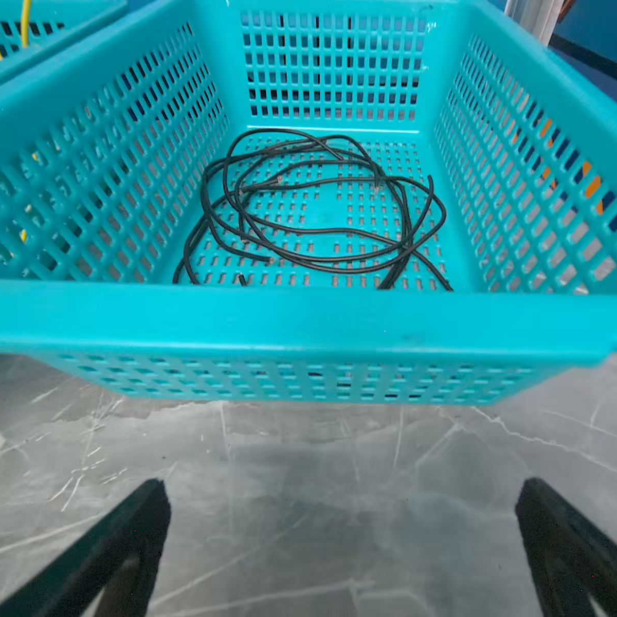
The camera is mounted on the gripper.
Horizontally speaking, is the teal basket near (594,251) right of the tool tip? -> Yes.
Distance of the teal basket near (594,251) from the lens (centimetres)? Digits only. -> 14.6
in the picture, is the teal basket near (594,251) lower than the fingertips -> No.
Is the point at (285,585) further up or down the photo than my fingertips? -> Down.
